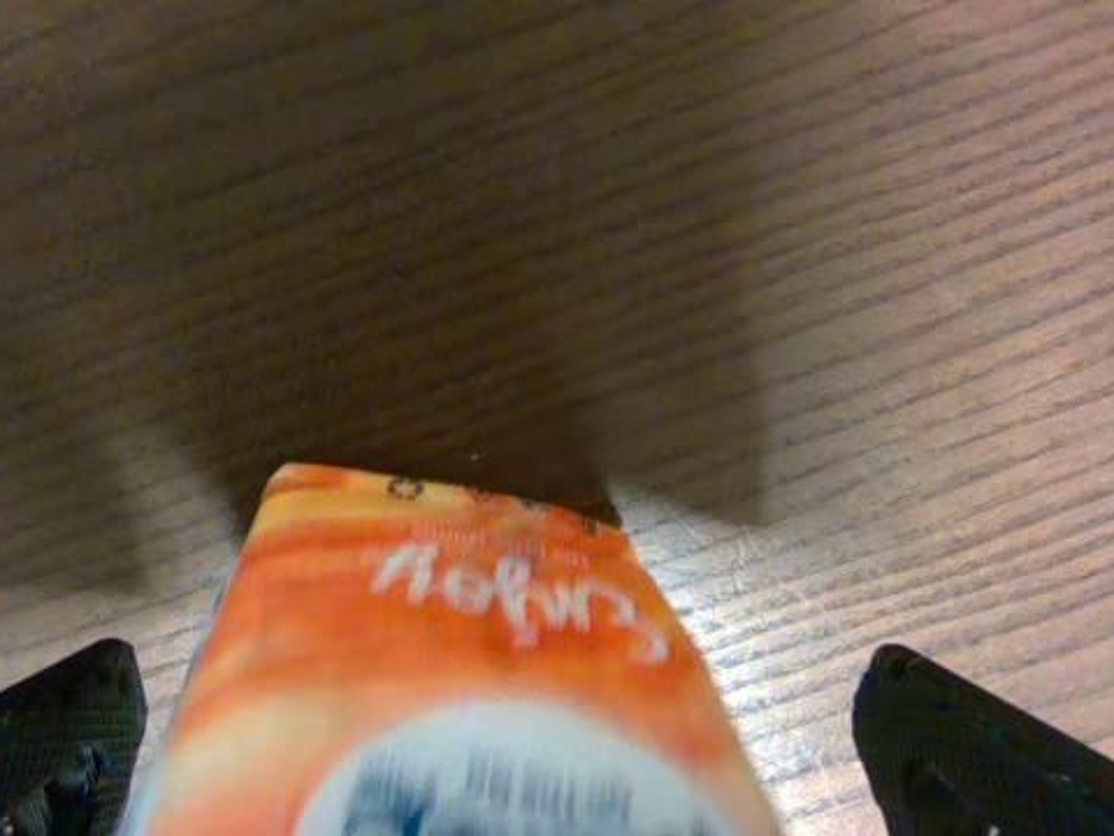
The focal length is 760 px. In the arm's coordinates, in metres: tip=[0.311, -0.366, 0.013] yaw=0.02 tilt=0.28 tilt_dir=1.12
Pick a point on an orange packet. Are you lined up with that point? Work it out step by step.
Orange packet: at (451, 683)
Spot straight below the gripper: (473, 618)
Offset right in the image ≈ -0.007 m
Offset up in the image ≈ 0.014 m, after correcting for the viewing angle (in raw pixels, the point is below the landing spot)
Image right, in the arm's axes = (cos(yaw), sin(yaw)) = (cos(0.02), sin(0.02)) = (1.000, 0.020)
Image up, in the arm's axes = (-sin(yaw), cos(yaw)) = (-0.020, 1.000)
Move = offset right · image right + offset up · image up = -0.007 · (1.000, 0.020) + 0.014 · (-0.020, 1.000) = (-0.007, 0.014) m
New position = tip + move = (0.311, -0.366) + (-0.007, 0.014) = (0.304, -0.352) m
Distance to move = √((-0.007)² + 0.014²) = 0.016 m
Lined up (within 0.02 m)? 0.016 < 0.02, so yes
